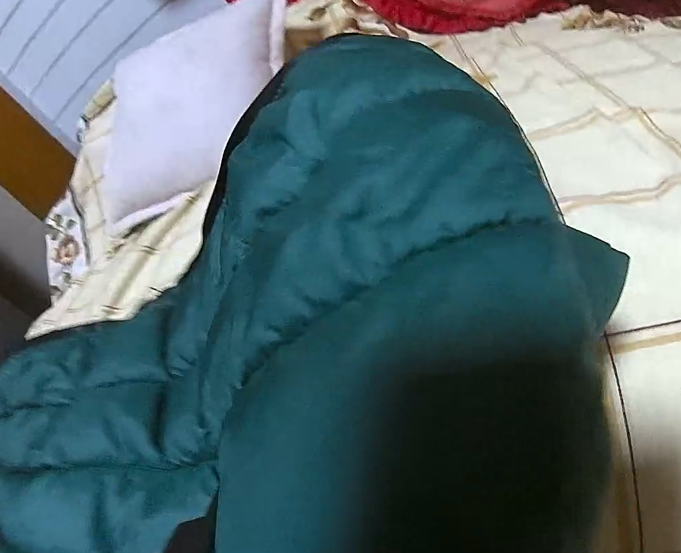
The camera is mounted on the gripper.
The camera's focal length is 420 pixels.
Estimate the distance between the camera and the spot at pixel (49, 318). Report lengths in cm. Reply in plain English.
I'd estimate 68.2 cm.
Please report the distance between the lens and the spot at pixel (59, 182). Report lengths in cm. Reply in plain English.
Roughly 112.3 cm.
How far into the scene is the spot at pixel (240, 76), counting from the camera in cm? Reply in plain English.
The depth is 62.7 cm.
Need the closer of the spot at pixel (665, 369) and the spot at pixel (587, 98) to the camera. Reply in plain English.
The spot at pixel (665, 369), it seems.
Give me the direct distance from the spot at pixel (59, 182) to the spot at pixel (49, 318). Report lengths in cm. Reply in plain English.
About 67.7 cm apart.
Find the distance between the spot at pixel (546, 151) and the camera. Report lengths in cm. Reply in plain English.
Roughly 27.0 cm.
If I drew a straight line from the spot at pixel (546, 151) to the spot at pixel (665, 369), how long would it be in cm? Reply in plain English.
It's about 18.6 cm.
